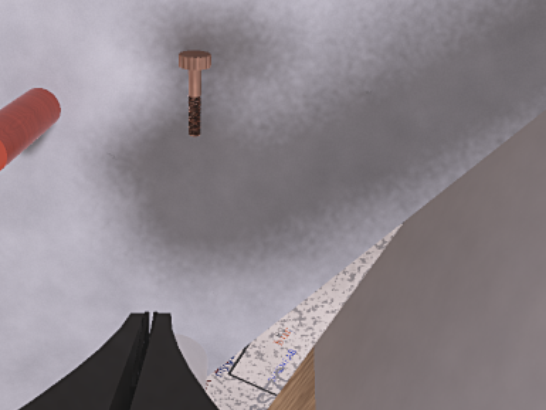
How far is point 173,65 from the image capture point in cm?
34.3

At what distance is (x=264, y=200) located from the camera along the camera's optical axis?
38.4 centimetres

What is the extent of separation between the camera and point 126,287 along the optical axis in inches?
16.70

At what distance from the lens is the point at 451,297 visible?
98.1 centimetres

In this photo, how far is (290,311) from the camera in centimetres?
42.7

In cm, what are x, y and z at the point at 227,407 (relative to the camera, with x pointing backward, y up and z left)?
(-47.9, -16.7, 3.9)

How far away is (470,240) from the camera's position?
100.5 centimetres

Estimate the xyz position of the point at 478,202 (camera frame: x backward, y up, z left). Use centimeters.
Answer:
(-103.4, 0.7, -35.8)

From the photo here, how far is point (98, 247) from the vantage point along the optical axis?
409 millimetres

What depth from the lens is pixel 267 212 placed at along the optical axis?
0.39 m
